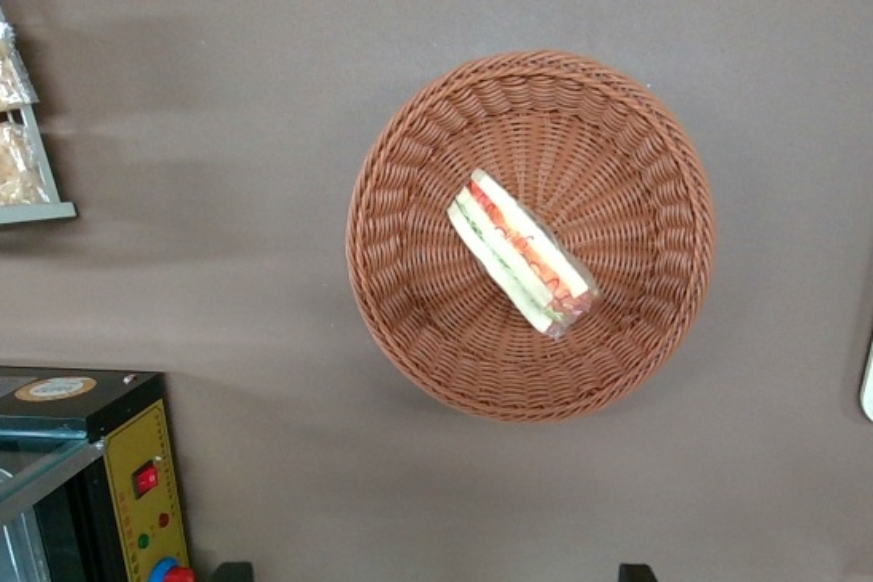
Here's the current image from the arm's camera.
**Question:** Point to the sandwich, then give the depth in millimetres. If it isn't there, say 'not visible'.
**Answer:** x=524, y=251, 454 millimeters

**Question:** Point to the basket. If it isn't there, say 'not visible'.
**Answer:** x=405, y=287

